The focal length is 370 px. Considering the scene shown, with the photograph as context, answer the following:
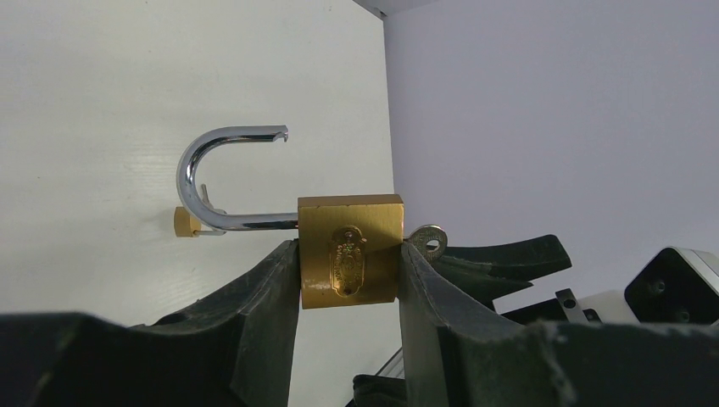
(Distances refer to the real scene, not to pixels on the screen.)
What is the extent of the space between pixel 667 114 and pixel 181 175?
731 mm

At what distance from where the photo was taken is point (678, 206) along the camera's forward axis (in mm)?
594

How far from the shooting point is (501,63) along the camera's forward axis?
2.289 feet

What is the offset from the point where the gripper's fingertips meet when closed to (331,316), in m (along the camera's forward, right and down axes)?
(0.439, -0.047, 0.158)

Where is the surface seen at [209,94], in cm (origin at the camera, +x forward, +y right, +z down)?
(39.6, -16.7, -12.2)

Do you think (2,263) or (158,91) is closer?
(2,263)

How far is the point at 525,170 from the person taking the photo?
700mm

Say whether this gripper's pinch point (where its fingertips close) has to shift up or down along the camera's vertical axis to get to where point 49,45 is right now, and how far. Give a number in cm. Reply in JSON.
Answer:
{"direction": "up", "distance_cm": 13.9}

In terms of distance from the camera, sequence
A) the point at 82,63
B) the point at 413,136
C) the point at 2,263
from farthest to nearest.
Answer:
the point at 413,136 > the point at 82,63 > the point at 2,263

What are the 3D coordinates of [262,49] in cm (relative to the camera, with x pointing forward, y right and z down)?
(46.3, -12.9, -20.0)

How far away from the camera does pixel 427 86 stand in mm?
771

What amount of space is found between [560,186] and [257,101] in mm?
548

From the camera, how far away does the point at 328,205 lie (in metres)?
0.133

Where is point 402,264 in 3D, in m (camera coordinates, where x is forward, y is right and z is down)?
(0.132, 0.014, 0.020)

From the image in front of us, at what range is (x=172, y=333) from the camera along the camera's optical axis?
0.053 meters

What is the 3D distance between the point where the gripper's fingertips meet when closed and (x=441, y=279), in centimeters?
5.4

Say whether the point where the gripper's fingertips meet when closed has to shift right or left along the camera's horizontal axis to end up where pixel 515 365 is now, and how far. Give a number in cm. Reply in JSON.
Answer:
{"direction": "right", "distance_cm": 2.2}

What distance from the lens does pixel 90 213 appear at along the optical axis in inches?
11.71

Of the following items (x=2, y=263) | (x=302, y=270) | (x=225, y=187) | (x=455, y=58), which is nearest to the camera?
(x=302, y=270)

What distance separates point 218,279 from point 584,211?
61.9 cm

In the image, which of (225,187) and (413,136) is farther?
(413,136)

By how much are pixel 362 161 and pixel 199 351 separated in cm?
62.9

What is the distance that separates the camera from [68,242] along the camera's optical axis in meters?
0.284

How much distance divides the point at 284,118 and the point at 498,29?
0.465 metres

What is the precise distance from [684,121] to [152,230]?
76.2 cm

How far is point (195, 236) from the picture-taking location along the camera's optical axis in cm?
37.0

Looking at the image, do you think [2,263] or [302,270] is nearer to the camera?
[302,270]
